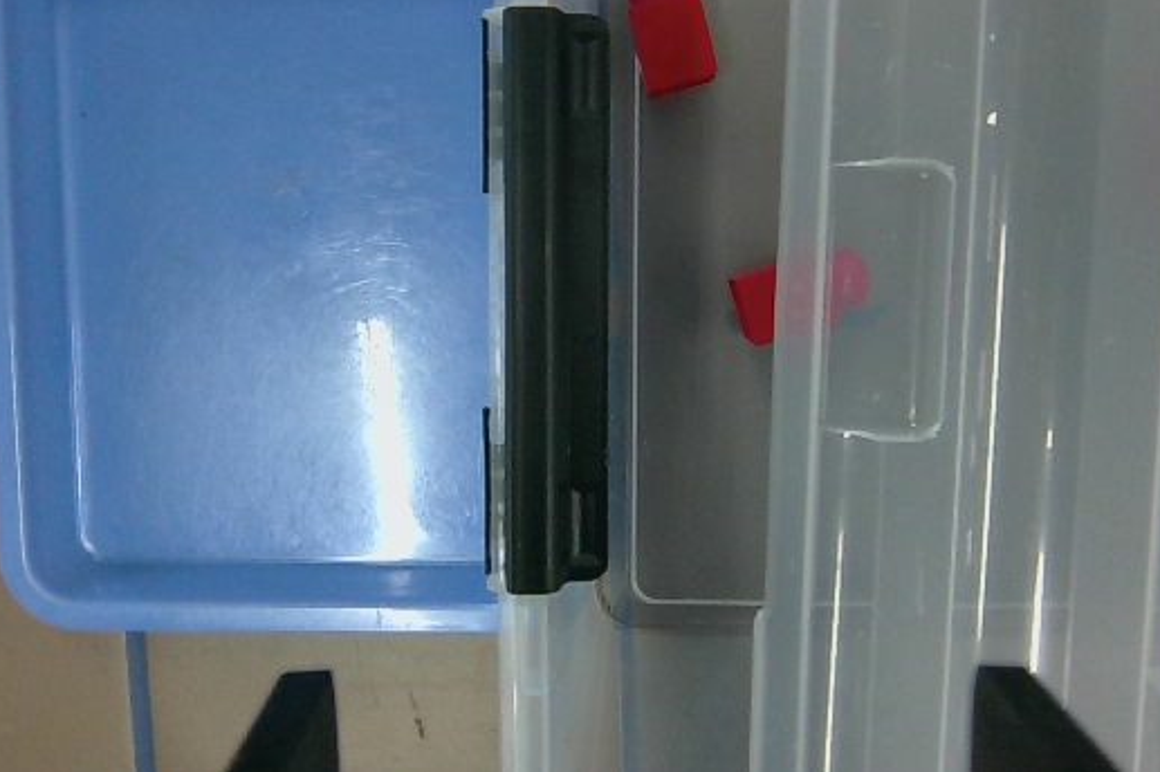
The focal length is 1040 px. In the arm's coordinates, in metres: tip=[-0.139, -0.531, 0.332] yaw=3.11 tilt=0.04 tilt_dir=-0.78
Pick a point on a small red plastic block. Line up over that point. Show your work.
Small red plastic block: at (667, 7)
Spot straight below the gripper: (628, 373)
Offset right in the picture ≈ 0.018 m
Offset up in the picture ≈ 0.161 m
Picture right, in the arm's axes = (cos(yaw), sin(yaw)) = (cos(3.11), sin(3.11)) = (-1.000, 0.032)
Picture up, in the arm's axes = (-sin(yaw), cos(yaw)) = (-0.032, -1.000)
Move = offset right × picture right + offset up × picture up = 0.018 × (-1.000, 0.032) + 0.161 × (-0.032, -1.000) = (-0.023, -0.160) m
Goal = tip + move = (-0.139, -0.531) + (-0.023, -0.160) = (-0.162, -0.691) m
Length of the move = √((-0.023)² + (-0.160)²) = 0.162 m
Lined up before the move (within 0.02 m)? 0.162 ≥ 0.02, so no
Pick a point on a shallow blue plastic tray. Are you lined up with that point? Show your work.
Shallow blue plastic tray: at (232, 205)
Spot straight below the gripper: (628, 373)
Offset right in the picture ≈ -0.185 m
Offset up in the picture ≈ 0.081 m
Picture right, in the arm's axes = (cos(yaw), sin(yaw)) = (cos(3.11), sin(3.11)) = (-1.000, 0.032)
Picture up, in the arm's axes = (-sin(yaw), cos(yaw)) = (-0.032, -1.000)
Move = offset right × picture right + offset up × picture up = -0.185 × (-1.000, 0.032) + 0.081 × (-0.032, -1.000) = (0.182, -0.087) m
Goal = tip + move = (-0.139, -0.531) + (0.182, -0.087) = (0.043, -0.618) m
Length of the move = √(0.182² + (-0.087)²) = 0.202 m
Lined up (within 0.02 m)? 0.202 ≥ 0.02, so no
